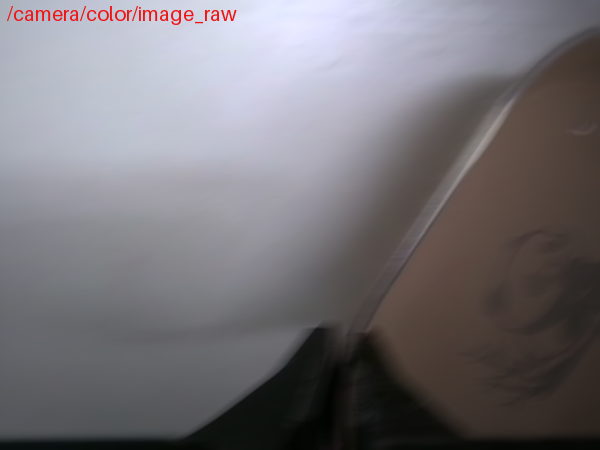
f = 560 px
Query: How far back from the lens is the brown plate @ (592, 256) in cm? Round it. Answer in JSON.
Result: {"result_cm": 16}
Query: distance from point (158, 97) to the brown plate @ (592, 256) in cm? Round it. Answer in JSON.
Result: {"result_cm": 13}
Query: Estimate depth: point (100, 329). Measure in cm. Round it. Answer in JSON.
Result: {"result_cm": 17}
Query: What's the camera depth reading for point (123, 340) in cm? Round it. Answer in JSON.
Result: {"result_cm": 17}
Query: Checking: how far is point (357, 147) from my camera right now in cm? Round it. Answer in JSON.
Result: {"result_cm": 17}
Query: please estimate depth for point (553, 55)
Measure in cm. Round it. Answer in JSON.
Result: {"result_cm": 15}
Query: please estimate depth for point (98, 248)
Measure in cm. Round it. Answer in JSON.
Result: {"result_cm": 17}
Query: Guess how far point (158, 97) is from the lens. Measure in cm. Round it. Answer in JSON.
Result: {"result_cm": 16}
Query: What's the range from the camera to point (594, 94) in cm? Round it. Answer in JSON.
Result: {"result_cm": 15}
